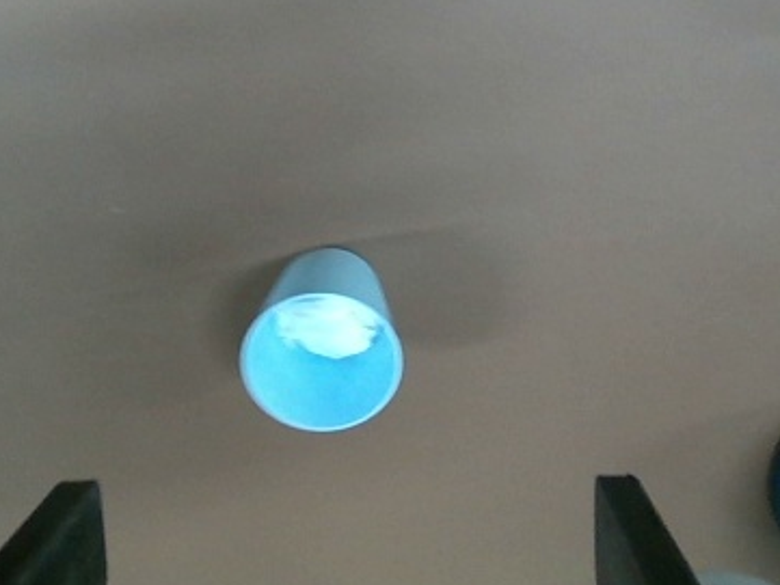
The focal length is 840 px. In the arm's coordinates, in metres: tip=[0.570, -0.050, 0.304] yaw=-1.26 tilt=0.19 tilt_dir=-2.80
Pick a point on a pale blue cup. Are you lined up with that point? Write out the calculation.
Pale blue cup: pixel (325, 344)
Where the gripper would land: (376, 124)
Error right in the picture ≈ -0.031 m
Error up in the picture ≈ -0.120 m
Picture right, in the arm's axes = (cos(yaw), sin(yaw)) = (cos(-1.26), sin(-1.26)) = (0.306, -0.952)
Picture up, in the arm's axes = (-sin(yaw), cos(yaw)) = (0.952, 0.306)
Move = error right * picture right + error up * picture up = -0.031 * (0.306, -0.952) + (-0.120) * (0.952, 0.306) = (-0.124, -0.007) m
Goal = tip + move = (0.570, -0.050) + (-0.124, -0.007) = (0.446, -0.057) m
Distance to move = sqrt((-0.124)^2 + (-0.007)^2) = 0.124 m
Lined up (within 0.02 m)? 0.124 >= 0.02, so no
